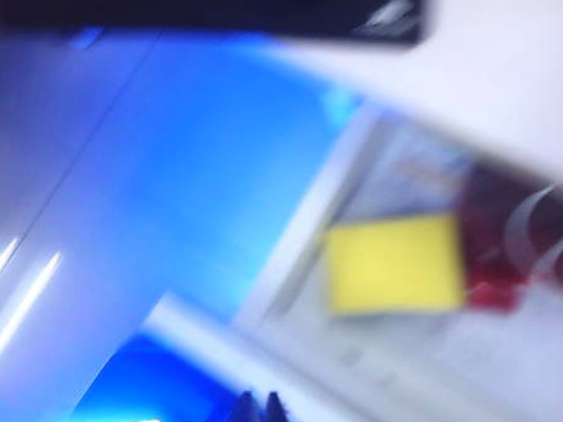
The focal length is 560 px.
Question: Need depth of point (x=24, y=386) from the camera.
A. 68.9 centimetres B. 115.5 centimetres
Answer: B.

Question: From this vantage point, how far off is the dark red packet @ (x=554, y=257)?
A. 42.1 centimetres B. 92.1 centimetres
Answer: A.

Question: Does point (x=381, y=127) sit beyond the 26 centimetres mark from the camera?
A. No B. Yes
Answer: B.

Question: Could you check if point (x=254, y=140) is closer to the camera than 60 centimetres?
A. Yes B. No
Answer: B.

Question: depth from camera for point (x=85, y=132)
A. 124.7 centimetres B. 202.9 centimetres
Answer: A.

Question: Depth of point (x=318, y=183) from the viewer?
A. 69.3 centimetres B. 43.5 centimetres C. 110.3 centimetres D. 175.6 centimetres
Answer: B.

